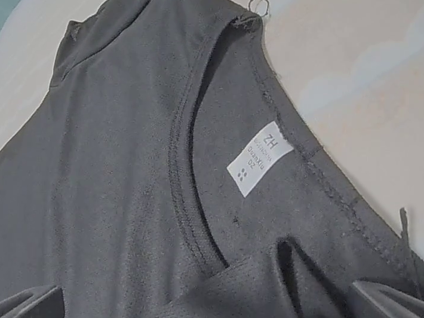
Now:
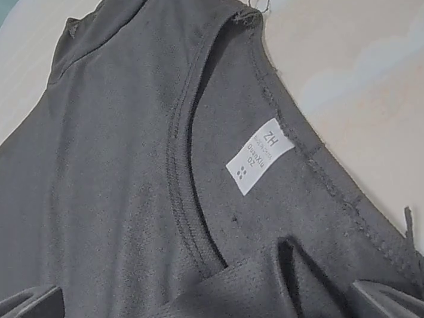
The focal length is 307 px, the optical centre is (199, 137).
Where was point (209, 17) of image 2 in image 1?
[210, 21]
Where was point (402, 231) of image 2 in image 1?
[397, 232]
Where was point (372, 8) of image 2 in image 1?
[370, 13]
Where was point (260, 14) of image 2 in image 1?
[260, 18]
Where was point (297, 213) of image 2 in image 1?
[296, 214]
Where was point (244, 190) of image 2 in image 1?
[245, 192]
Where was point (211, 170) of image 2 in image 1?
[212, 172]
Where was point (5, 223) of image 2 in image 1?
[8, 225]
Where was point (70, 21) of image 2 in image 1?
[72, 24]
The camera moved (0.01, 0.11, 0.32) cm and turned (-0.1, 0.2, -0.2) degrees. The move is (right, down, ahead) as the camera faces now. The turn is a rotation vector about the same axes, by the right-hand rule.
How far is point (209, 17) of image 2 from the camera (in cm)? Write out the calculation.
Match in image 1: (210, 21)
Lens distortion: too large to triangulate
Depth by eye ≈ 19.1 cm
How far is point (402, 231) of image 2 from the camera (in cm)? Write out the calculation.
Match in image 1: (397, 232)
Lens distortion: too large to triangulate
Depth by eye ≈ 9.0 cm
